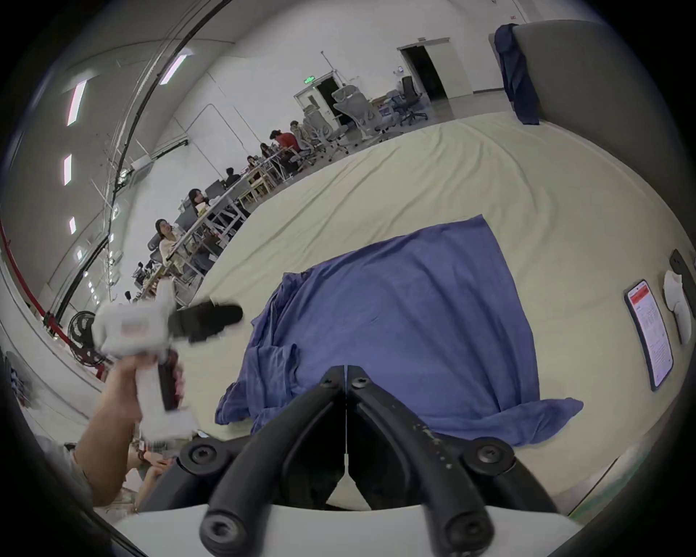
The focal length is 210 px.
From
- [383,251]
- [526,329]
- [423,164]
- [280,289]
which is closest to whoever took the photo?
[526,329]

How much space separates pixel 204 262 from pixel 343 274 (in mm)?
2510

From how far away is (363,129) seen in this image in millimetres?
2448

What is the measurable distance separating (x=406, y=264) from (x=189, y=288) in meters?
2.975

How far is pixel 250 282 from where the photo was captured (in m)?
0.638

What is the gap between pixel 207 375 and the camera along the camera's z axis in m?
0.441

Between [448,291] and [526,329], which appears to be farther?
[448,291]

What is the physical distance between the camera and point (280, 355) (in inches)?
13.87

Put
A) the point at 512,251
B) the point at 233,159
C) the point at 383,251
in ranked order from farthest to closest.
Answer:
the point at 233,159 → the point at 383,251 → the point at 512,251

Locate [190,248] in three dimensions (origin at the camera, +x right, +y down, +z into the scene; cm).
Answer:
(-194.9, -37.8, 203.4)

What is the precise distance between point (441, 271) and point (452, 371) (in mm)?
160

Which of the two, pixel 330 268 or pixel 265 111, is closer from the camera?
pixel 330 268

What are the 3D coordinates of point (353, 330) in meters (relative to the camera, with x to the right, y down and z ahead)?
(0.009, 0.083, 0.326)

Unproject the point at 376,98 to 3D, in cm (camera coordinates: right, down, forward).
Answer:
(81.9, -531.7, 450.0)

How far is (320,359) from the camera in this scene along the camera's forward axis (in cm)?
31.8

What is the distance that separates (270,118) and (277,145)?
2.646 m

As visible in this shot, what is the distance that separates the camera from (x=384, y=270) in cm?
37.8

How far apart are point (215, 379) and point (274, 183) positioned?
5492mm

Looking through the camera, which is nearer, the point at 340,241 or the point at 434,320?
the point at 434,320

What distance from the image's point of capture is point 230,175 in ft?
14.700

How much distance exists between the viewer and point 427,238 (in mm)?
375

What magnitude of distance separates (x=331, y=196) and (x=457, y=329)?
0.682m

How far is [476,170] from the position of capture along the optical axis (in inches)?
17.37
